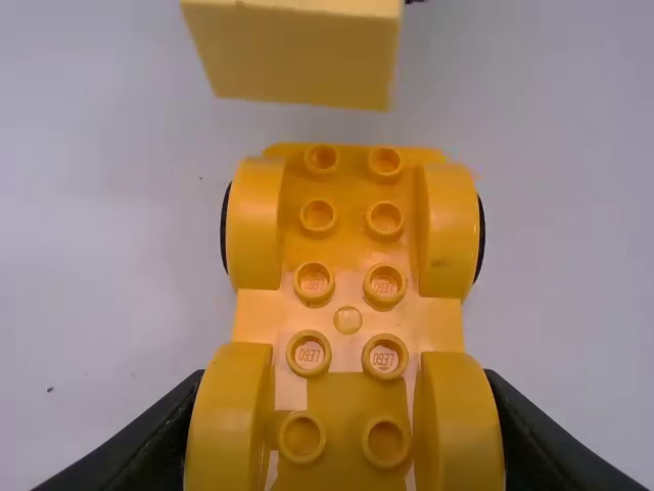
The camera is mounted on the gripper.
In tool terms, how much left/right and up/down until the tool tip points at the block at pixel (296, 56)? In cm, please. Round it. Say it as you would aloud.
Answer: Left by one centimetre, up by seven centimetres.
